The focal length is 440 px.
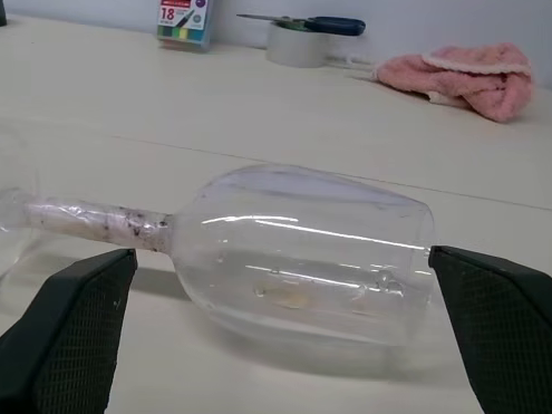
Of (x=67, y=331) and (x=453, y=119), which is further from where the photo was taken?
(x=453, y=119)

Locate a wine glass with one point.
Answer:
[307,256]

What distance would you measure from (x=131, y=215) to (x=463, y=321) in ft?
0.423

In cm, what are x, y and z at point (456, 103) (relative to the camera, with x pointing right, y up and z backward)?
(21.5, 12.4, -54.8)

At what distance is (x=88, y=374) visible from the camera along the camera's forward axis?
0.229 ft

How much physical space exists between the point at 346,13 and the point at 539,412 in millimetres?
670

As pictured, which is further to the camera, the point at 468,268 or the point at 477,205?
the point at 477,205

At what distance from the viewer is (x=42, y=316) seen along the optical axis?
2.50 inches

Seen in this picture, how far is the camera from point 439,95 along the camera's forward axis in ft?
1.793

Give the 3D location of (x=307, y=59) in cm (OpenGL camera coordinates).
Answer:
(4.1, 19.9, -60.8)

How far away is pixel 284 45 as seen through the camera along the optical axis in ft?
1.976

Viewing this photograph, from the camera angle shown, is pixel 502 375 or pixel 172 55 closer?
pixel 502 375

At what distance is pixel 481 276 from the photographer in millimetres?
87

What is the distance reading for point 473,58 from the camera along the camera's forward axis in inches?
21.11

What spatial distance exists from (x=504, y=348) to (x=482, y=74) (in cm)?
52.0

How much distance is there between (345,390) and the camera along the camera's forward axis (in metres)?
0.165

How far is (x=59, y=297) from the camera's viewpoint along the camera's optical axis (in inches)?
2.67

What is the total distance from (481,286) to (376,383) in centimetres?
9.8
